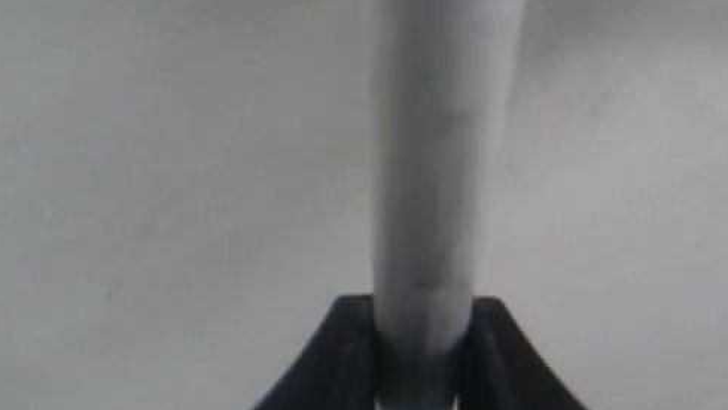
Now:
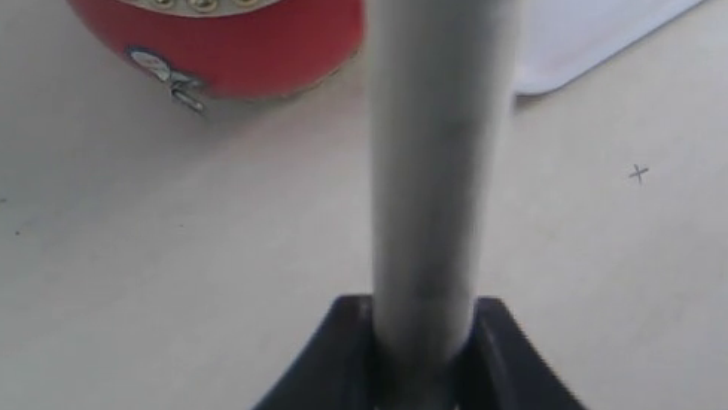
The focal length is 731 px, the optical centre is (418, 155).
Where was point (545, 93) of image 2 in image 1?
out of view
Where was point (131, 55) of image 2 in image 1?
out of view
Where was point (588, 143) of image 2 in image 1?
out of view
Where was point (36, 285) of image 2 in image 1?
[190, 13]
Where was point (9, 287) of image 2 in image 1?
[163, 10]
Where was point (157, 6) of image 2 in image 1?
out of view
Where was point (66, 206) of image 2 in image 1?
out of view
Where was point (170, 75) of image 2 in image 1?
out of view
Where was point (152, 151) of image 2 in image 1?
out of view
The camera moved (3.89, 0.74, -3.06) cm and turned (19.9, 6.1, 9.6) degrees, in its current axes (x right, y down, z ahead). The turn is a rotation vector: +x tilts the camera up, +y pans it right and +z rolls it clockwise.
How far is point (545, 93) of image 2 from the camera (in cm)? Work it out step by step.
Same point in image 1: out of view, so can't triangulate
Depth by eye ≈ 33.5 cm
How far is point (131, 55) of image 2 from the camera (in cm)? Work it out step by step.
Same point in image 1: out of view, so can't triangulate
Depth by eye ≈ 23.8 cm
